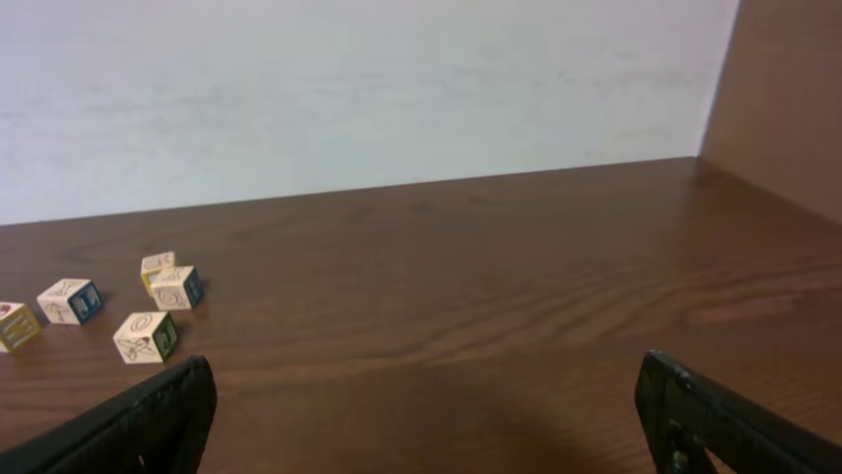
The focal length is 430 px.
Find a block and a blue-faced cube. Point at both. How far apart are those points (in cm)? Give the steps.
Block: at (148, 333), depth: about 32.6 cm
Blue-faced cube: at (176, 285), depth: about 38.2 cm
Gap in the image plane: about 3.2 cm
Depth gap = 38.2 - 32.6 = 5.6 cm
Straight-line distance = sqrt(gap in the image plane^2 + depth gap^2) = sqrt(3.2^2 + 5.6^2) = 6.4 cm
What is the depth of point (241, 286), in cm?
42.4
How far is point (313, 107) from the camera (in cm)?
55.1
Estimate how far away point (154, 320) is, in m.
0.339
